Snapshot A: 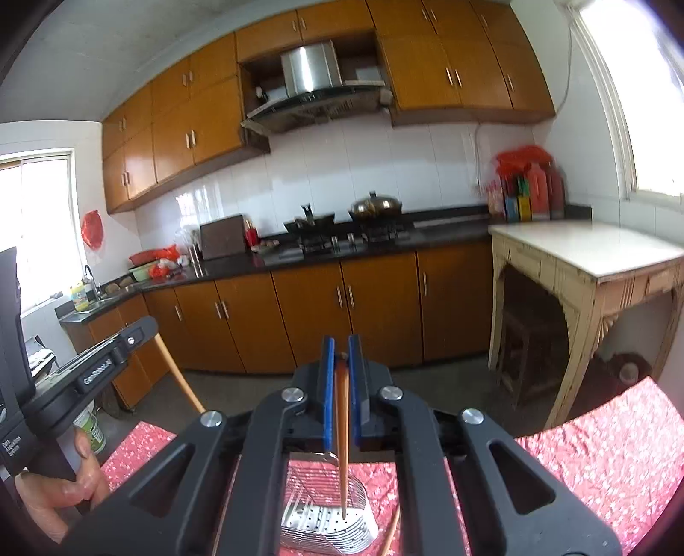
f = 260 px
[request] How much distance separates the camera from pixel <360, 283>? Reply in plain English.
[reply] The z-distance from the camera to pixel <360, 283> is 1.29 meters.
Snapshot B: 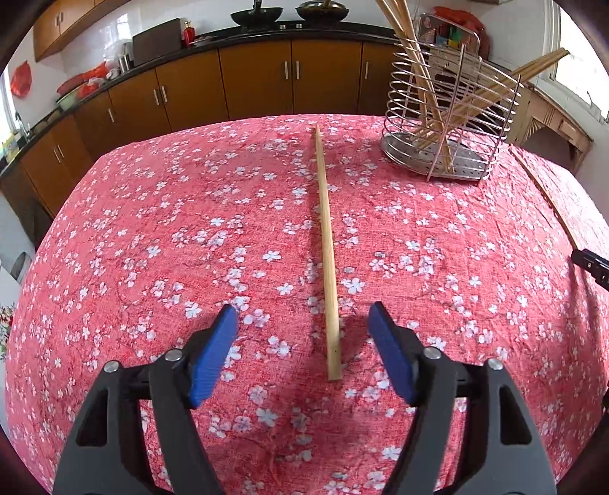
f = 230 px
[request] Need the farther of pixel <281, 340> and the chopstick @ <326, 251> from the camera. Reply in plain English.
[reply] Between pixel <281, 340> and the chopstick @ <326, 251>, the one lying at greater depth is the chopstick @ <326, 251>.
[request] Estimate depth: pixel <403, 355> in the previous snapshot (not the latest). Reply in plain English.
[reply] Pixel <403, 355> in the previous snapshot (not the latest) sits 1.39 meters from the camera.
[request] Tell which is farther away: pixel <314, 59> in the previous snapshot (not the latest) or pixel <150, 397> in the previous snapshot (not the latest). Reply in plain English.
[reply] Of pixel <314, 59> in the previous snapshot (not the latest) and pixel <150, 397> in the previous snapshot (not the latest), the one with the larger depth is pixel <150, 397> in the previous snapshot (not the latest).
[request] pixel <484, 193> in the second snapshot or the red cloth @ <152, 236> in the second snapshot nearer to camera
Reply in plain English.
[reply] When pixel <484, 193> in the second snapshot and the red cloth @ <152, 236> in the second snapshot are compared by distance to the camera, the closer is the red cloth @ <152, 236> in the second snapshot.
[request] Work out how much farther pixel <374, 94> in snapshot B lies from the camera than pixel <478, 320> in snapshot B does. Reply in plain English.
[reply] Pixel <374, 94> in snapshot B is more remote from the camera than pixel <478, 320> in snapshot B by 0.98 meters.
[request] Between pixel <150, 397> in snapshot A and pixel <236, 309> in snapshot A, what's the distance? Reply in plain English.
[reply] In the real scene, pixel <150, 397> in snapshot A and pixel <236, 309> in snapshot A are separated by 0.99 meters, point to point.
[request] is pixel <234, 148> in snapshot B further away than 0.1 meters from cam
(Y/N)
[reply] Y.
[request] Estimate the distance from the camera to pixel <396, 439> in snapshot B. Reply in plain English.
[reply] The estimated depth of pixel <396, 439> in snapshot B from the camera is 0.08 meters.
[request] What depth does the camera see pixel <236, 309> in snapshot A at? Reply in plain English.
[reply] The camera's distance to pixel <236, 309> in snapshot A comes out to 1.42 meters.
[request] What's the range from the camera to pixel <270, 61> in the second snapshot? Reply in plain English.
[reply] Pixel <270, 61> in the second snapshot has a depth from the camera of 0.90 meters.
